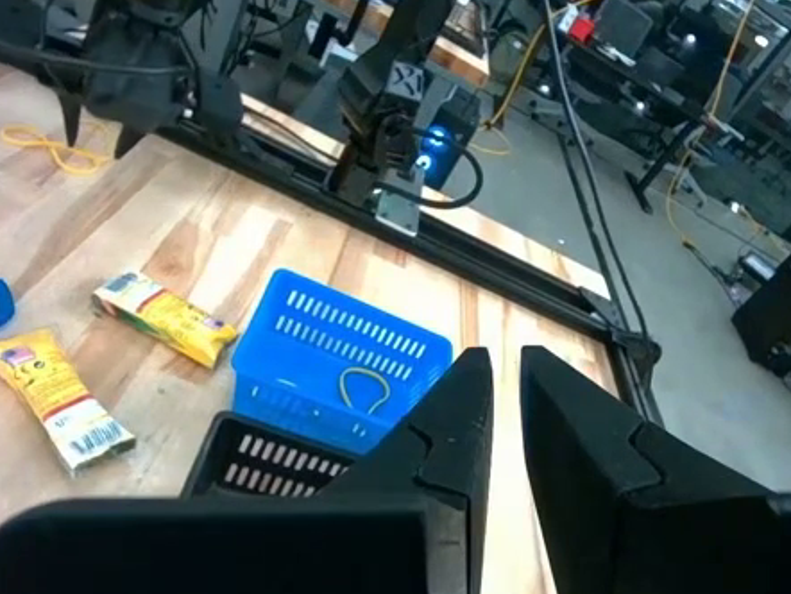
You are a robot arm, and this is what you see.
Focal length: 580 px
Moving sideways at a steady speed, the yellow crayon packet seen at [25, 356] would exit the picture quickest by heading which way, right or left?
left
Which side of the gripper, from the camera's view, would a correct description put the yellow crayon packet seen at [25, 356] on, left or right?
left
